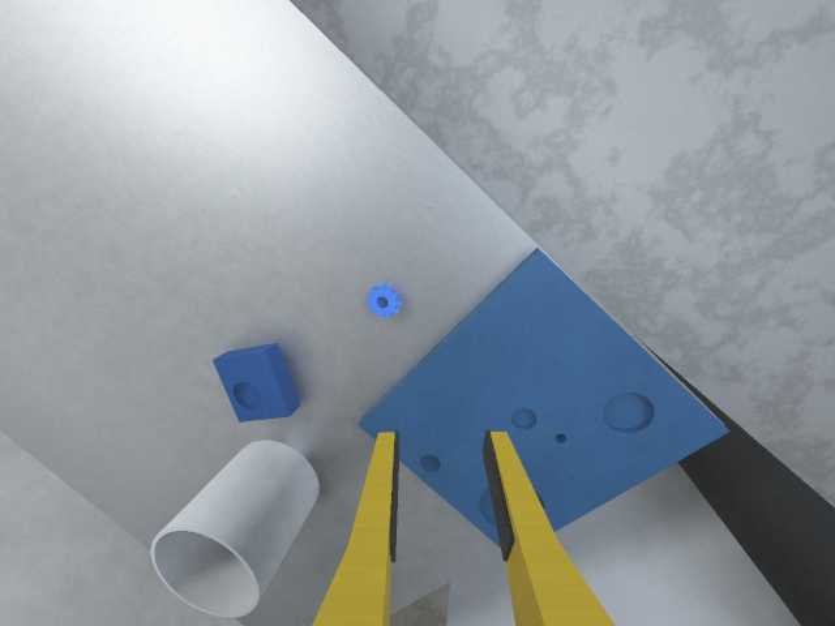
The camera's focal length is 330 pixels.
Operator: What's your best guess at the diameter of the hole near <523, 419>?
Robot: ~2 centimetres.
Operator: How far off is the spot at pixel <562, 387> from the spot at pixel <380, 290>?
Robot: ~15 centimetres.
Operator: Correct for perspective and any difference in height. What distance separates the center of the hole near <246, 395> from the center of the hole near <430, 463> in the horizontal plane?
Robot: ~16 centimetres.
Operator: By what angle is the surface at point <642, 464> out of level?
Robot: ~0 degrees.
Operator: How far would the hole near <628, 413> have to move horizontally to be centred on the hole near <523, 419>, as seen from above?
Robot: ~7 centimetres.
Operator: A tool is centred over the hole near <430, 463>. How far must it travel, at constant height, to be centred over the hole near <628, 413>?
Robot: ~15 centimetres.
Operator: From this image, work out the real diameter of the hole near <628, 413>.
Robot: ~3 centimetres.
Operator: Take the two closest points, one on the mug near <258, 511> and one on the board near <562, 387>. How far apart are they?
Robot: ~8 centimetres.
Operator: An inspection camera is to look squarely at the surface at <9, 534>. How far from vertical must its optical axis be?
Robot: ~90 degrees.
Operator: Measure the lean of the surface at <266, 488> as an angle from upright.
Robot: ~0 degrees.
